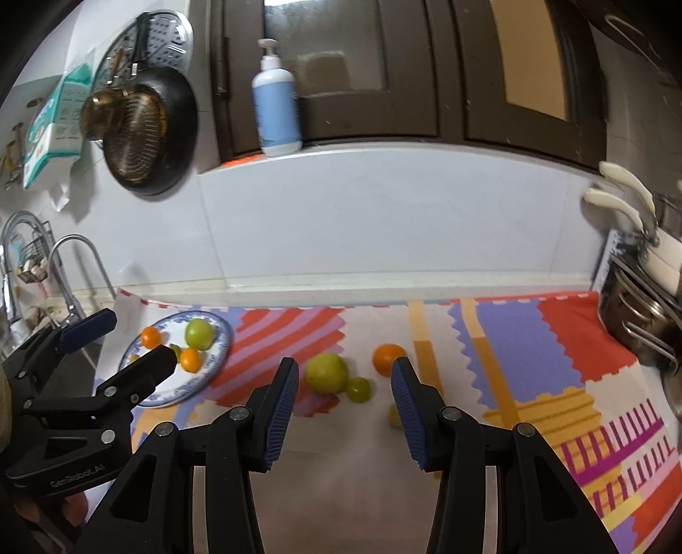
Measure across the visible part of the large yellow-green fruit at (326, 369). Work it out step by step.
True size ≈ 4.6 cm
Endpoints: (326, 352), (326, 393)
Size in the image = 393 − 352 = 41 px
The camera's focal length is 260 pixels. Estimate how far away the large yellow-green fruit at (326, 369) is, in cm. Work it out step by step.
Distance from the camera = focal length × true size ÷ size in the image = 260 × 4.6 ÷ 41 = 29.2 cm
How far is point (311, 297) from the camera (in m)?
0.418
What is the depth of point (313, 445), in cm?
23.7
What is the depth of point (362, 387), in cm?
27.2
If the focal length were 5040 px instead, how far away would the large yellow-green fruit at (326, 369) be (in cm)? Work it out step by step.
Distance from the camera = focal length × true size ÷ size in the image = 5040 × 4.6 ÷ 41 = 565.5 cm
